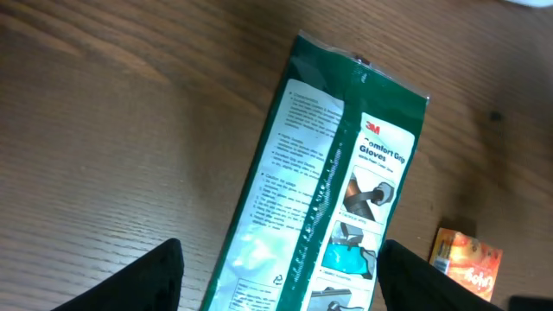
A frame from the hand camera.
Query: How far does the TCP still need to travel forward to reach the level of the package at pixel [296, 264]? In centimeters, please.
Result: About 8.8 cm, forward only.
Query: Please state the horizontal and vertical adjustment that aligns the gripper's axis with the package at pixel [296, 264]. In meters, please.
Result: Move 0.015 m right and 0.100 m down.
